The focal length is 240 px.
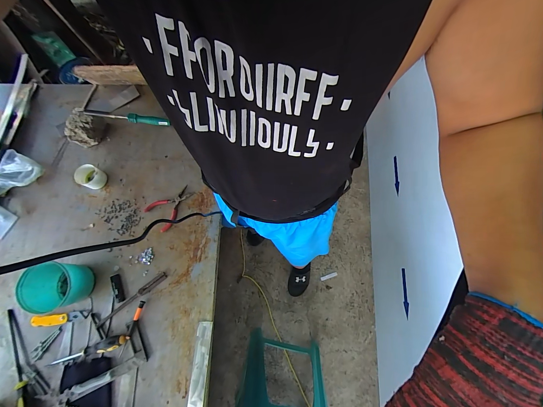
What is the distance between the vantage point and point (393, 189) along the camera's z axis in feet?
4.222

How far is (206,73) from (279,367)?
1.452 meters

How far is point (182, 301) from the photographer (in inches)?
26.42

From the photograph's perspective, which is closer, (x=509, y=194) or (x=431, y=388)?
(x=431, y=388)

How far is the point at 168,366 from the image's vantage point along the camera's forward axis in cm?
63.3

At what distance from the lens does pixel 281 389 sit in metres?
1.254

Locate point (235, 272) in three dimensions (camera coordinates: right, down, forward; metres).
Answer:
(-0.219, 0.417, 1.440)

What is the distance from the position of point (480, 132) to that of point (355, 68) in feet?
0.570

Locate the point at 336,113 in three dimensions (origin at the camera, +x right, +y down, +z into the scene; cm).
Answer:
(6.5, -9.1, 23.9)

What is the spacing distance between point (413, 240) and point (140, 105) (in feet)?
4.124

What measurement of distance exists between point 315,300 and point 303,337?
0.679ft

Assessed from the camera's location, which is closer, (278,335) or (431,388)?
(431,388)

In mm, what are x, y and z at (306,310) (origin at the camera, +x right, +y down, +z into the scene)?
(201, 613, 1364)

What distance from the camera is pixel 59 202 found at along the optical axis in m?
0.781

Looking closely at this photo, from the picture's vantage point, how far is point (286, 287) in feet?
4.567

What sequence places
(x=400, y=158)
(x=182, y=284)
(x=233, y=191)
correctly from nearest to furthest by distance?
(x=233, y=191) < (x=182, y=284) < (x=400, y=158)

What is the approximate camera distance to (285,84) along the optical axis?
0.221m

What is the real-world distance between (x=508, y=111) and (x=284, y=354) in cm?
141.0

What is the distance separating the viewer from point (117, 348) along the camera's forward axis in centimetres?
62.7

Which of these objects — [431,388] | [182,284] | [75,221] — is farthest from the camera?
[75,221]

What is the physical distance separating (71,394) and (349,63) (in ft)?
3.000

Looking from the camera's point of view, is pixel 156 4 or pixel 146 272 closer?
pixel 156 4

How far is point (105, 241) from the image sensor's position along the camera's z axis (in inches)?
28.19
